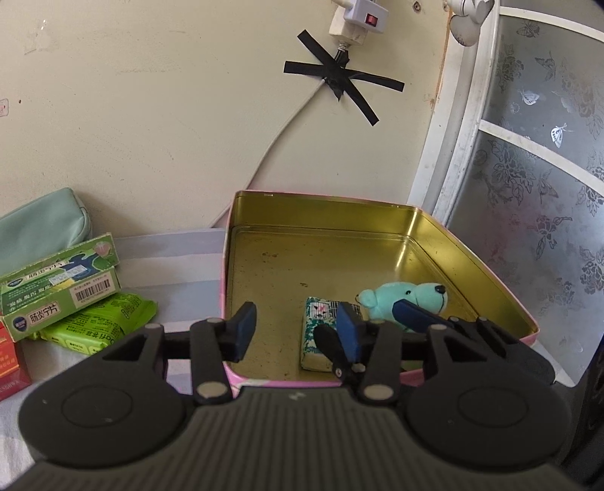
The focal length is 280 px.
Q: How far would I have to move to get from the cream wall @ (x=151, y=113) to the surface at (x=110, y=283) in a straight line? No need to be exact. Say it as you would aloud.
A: two hundred twenty millimetres
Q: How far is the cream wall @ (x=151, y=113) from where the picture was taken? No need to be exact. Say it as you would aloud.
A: three hundred one millimetres
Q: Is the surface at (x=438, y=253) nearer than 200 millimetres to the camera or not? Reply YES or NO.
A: NO
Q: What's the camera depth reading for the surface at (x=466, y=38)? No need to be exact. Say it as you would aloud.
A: two hundred sixty-three millimetres
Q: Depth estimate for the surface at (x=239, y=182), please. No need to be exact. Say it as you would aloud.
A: four hundred nine millimetres
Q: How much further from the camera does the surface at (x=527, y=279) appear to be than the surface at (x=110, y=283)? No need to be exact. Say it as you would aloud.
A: one hundred seventy-five millimetres
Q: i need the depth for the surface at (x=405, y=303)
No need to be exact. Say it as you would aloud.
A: one hundred ninety-six millimetres
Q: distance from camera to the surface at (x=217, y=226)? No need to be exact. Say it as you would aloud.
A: four hundred thirty-one millimetres
